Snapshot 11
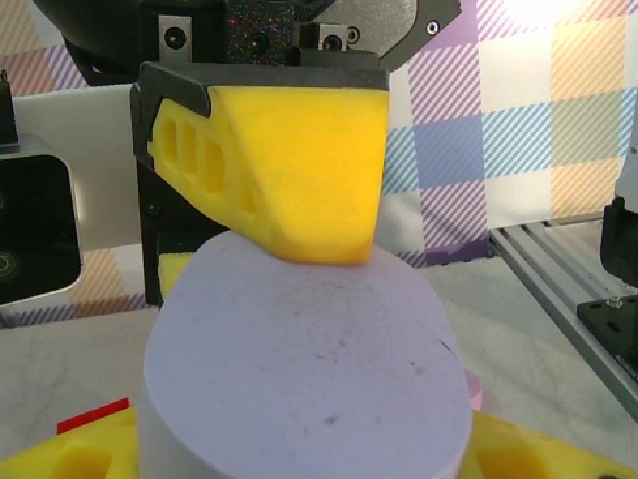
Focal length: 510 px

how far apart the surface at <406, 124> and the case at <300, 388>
64.2 cm
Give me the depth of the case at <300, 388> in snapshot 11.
5.6 cm
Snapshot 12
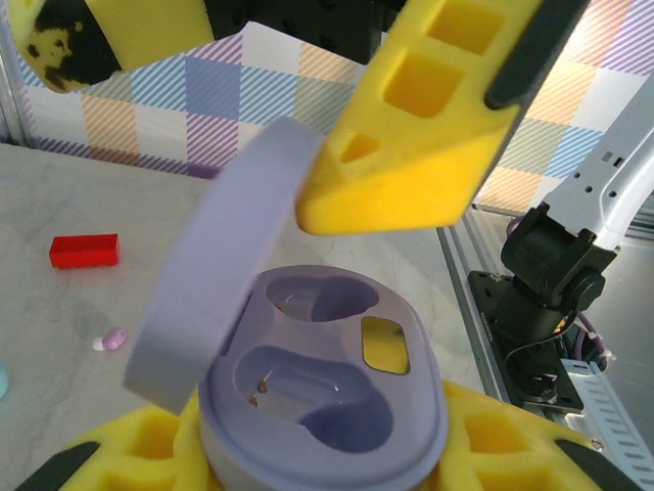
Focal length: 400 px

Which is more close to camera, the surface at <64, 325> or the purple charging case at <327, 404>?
the purple charging case at <327, 404>
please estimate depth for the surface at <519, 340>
42.6 cm
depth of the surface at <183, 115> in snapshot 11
10.0 cm
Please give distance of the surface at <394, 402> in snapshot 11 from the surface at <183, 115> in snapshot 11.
7.0 cm
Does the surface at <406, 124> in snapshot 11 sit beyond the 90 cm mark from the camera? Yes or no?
no
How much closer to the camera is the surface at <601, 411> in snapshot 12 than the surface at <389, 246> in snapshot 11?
33.9 cm
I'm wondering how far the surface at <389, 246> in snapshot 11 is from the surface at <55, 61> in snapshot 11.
49.9 cm
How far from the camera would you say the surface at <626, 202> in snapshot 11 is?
37.7 cm
